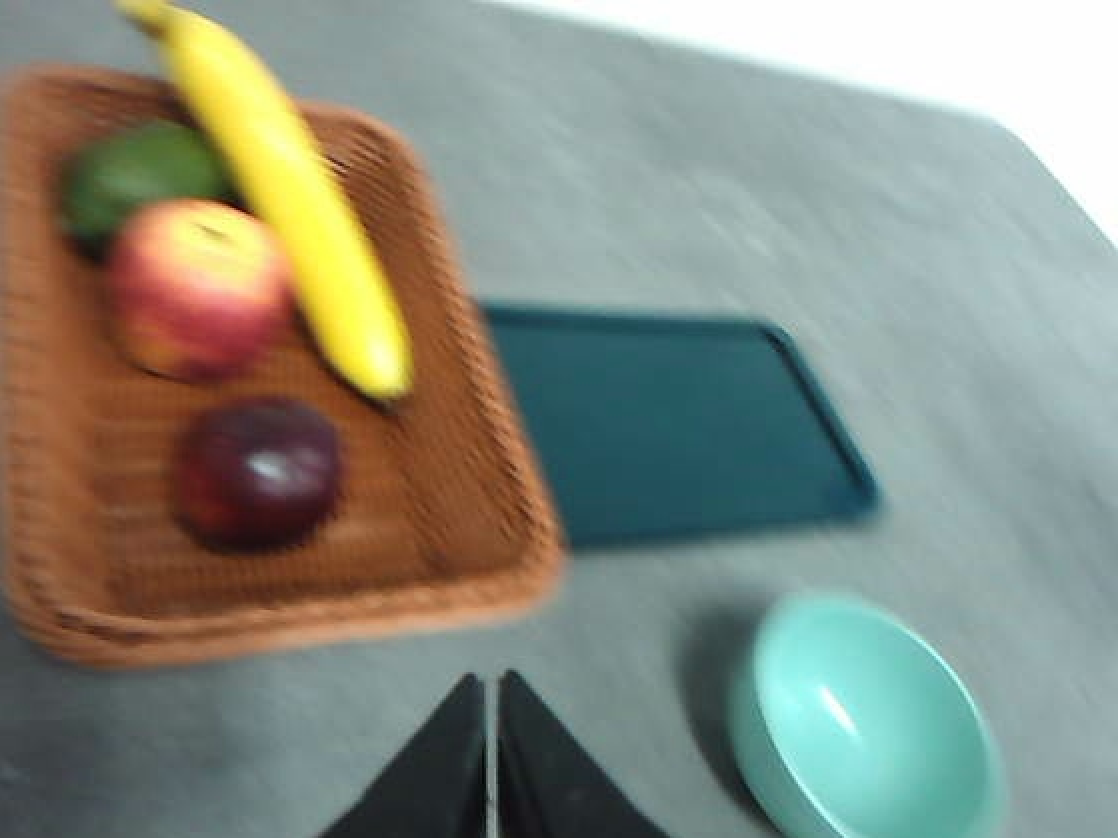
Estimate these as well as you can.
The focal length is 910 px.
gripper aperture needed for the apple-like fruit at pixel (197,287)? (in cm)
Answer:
Best guess: 7.0 centimeters.
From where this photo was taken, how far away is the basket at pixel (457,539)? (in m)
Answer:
Roughly 0.390 meters from the viewpoint.
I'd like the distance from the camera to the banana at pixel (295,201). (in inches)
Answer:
Estimated at 16.1 inches.
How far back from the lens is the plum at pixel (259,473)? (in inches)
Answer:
Roughly 12.6 inches from the viewpoint.
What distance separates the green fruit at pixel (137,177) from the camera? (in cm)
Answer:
Somewhere near 38.8 centimeters.
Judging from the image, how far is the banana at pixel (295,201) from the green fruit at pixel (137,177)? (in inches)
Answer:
~2.6 inches
